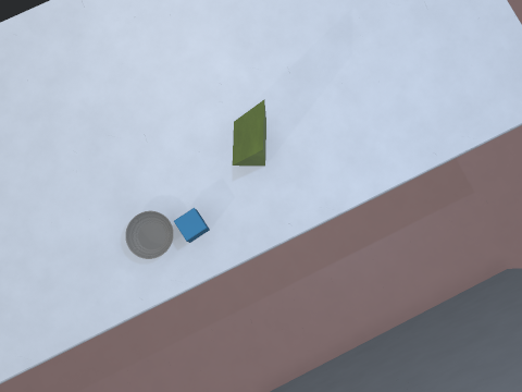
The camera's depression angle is 81 degrees.
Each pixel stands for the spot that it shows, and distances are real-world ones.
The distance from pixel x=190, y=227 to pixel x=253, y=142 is 17.7 cm.
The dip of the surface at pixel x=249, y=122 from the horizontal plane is 64 degrees.
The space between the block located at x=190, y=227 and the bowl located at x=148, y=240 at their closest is 0.7 cm.
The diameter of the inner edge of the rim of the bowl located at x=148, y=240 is 8.0 cm.
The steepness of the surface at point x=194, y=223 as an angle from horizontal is 1 degree.
